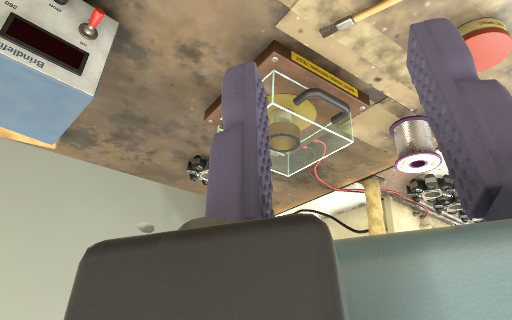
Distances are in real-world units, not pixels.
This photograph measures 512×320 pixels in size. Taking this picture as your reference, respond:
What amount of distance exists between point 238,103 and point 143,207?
3.754 feet

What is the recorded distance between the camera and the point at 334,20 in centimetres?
36.0

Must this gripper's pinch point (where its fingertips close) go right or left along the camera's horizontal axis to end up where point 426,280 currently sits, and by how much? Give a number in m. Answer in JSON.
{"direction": "right", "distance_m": 0.022}

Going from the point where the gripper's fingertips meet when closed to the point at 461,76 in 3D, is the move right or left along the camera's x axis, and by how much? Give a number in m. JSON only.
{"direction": "right", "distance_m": 0.048}

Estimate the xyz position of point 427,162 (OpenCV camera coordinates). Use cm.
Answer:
(24.0, 0.4, 48.6)

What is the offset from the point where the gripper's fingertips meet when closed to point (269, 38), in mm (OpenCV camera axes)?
(13, -109, 272)

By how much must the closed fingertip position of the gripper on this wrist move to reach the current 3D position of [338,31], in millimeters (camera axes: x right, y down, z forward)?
(86, -111, 256)

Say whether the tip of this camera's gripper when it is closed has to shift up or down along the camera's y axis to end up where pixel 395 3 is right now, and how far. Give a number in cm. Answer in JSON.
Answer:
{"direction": "up", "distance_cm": 12.3}

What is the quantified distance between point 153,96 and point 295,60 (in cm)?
21.4

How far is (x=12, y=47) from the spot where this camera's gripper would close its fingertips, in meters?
0.272

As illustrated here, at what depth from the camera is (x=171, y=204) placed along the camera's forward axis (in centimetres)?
122.9

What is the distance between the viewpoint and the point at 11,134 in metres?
0.545

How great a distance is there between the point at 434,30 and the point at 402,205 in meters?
0.724

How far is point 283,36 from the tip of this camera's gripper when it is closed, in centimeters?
29.2

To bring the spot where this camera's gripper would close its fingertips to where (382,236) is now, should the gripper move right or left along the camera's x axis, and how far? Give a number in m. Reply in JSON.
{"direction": "right", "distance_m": 0.019}

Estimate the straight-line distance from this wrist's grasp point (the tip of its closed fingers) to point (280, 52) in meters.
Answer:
0.285

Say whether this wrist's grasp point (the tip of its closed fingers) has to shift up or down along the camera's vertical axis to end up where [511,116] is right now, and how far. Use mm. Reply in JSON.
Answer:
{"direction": "down", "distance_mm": 18}

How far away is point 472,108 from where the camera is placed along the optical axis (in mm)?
78

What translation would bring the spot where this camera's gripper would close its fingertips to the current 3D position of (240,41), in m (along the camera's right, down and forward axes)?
(-0.020, -0.107, 0.278)

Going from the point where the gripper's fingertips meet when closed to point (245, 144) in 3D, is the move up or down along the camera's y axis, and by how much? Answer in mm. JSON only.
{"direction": "down", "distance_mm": 23}
